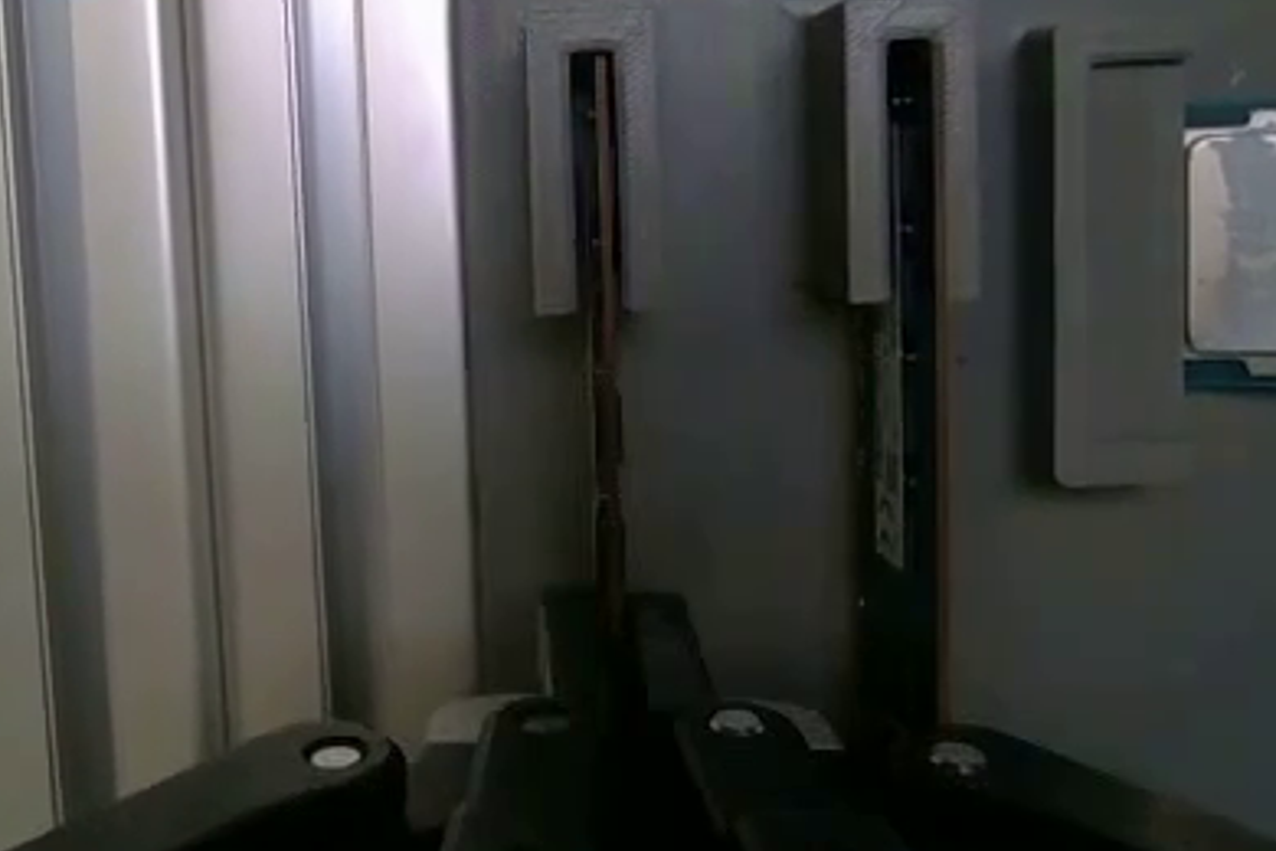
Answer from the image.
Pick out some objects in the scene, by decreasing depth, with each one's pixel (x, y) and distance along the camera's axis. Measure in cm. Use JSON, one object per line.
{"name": "gray plastic holder", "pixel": [1117, 103], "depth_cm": 16.0}
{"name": "gray plastic holder", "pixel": [554, 37], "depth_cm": 15.6}
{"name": "gray plastic holder", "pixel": [849, 44], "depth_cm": 14.9}

